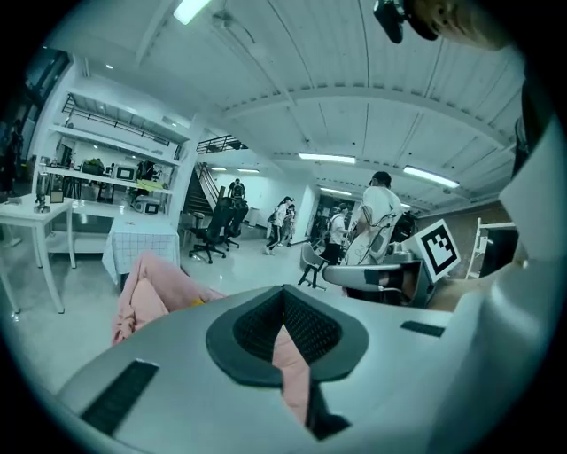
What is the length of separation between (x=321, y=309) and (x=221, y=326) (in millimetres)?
56

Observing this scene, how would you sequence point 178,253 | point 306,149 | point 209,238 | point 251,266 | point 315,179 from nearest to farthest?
point 178,253 → point 209,238 → point 251,266 → point 306,149 → point 315,179

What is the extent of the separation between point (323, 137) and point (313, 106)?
33.90 inches

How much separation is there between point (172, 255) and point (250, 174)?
178.36 inches

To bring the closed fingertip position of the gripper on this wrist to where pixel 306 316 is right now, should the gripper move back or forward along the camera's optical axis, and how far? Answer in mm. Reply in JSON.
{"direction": "back", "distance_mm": 33}

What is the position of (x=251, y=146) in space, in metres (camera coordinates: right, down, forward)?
(-0.778, -1.974, 3.153)

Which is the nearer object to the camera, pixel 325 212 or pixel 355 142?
pixel 355 142

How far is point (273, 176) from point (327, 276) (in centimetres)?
491.2

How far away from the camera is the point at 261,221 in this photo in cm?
489.3

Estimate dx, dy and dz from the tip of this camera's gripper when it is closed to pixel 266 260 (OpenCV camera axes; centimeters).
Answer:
(-33.9, 77.9, 276.6)

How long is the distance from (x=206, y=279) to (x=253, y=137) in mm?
3359

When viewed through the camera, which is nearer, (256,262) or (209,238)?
(209,238)

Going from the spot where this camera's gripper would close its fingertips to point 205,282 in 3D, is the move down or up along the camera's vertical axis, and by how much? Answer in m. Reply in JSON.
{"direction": "down", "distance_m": 0.720}

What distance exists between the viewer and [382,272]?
134mm

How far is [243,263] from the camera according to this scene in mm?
2404

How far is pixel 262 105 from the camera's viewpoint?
1.692m

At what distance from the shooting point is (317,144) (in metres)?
2.743

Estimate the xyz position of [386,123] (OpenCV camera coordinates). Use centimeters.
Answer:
(161.4, -151.6, 143.6)

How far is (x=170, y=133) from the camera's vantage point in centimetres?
132.7

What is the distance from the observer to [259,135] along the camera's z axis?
9.614ft

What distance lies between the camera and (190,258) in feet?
6.229

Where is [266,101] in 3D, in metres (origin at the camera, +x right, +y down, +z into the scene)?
(-0.233, -1.897, 1.656)

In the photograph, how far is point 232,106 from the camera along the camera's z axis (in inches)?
78.22

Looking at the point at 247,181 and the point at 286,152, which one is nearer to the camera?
the point at 286,152

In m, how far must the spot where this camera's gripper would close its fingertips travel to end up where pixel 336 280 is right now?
0.074

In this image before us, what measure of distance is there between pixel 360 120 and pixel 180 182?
3.055 meters

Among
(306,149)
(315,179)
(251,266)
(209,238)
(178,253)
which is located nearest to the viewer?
(178,253)
